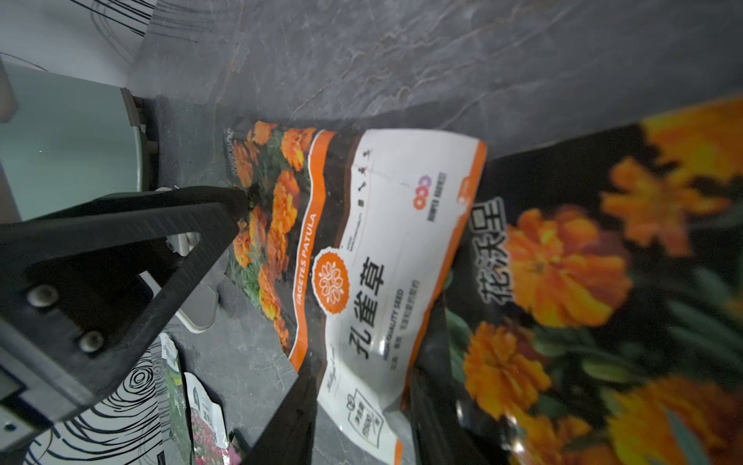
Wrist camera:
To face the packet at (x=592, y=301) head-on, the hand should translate 5.0 cm right and 5.0 cm up.
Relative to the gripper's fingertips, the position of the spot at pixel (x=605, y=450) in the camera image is lower.
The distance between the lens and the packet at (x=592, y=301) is 5.7 cm.
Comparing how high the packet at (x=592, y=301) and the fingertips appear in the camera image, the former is higher.
